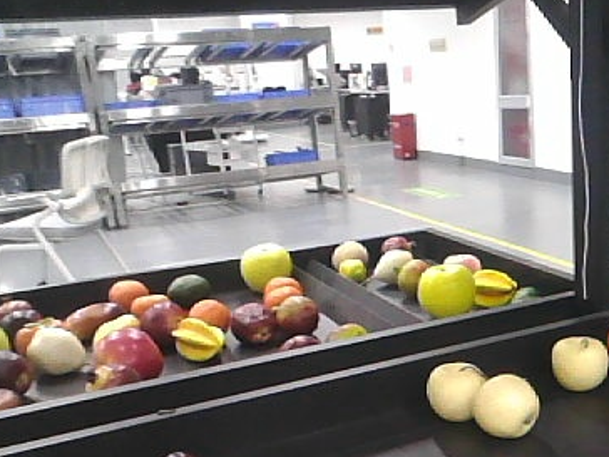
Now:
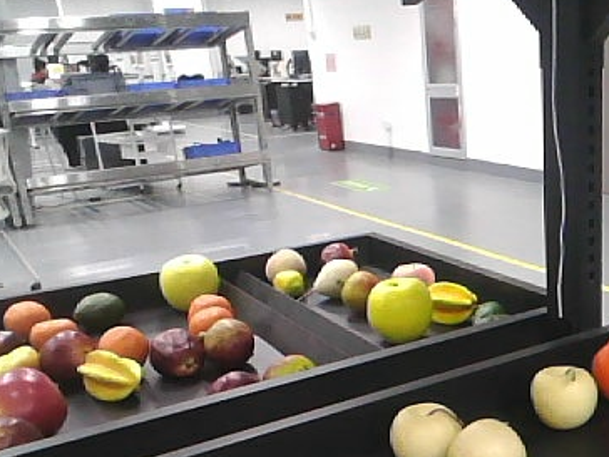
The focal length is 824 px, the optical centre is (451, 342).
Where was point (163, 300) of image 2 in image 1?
[242, 283]
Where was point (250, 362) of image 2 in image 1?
[314, 333]
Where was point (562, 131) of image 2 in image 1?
[587, 134]
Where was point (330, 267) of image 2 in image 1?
[388, 256]
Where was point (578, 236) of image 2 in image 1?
[600, 227]
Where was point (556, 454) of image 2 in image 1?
[568, 410]
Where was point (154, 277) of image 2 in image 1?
[236, 262]
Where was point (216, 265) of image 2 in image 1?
[290, 253]
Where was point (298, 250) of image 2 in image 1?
[361, 242]
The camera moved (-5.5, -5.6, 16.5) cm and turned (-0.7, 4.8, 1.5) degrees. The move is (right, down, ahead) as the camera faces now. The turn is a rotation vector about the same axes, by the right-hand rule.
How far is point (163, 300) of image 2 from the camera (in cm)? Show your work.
Match in image 1: (242, 283)
Lens distortion: small
With the camera's turn undone = (242, 283) rotated by (0.7, -4.8, -1.5) degrees = (165, 278)
Parallax in y = 278 - 300 = -22 px
Pixels from centre = 278 - 342 = -64 px
Depth = (focal length × move down - pixels from centre × move ahead) / parallax = (824 × (-5.6) - (-64) × 16.5) / (-22) = (-4614.4 - (-1056)) / (-22) = -3558.4 / (-22) = 161.7 cm
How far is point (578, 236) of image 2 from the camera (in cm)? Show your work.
Match in image 1: (600, 227)
Lens distortion: small
With the camera's turn undone = (600, 227) rotated by (0.7, -4.8, -1.5) degrees = (527, 215)
Parallax in x = 527 - 578 = -51 px
Pixels from centre = 527 - 451 = 76 px
Depth = (focal length × move right - pixels from centre × move ahead) / parallax = (824 × (-5.5) - 76 × 16.5) / (-51) = (-4532 - 1254) / (-51) = -5786 / (-51) = 113.5 cm
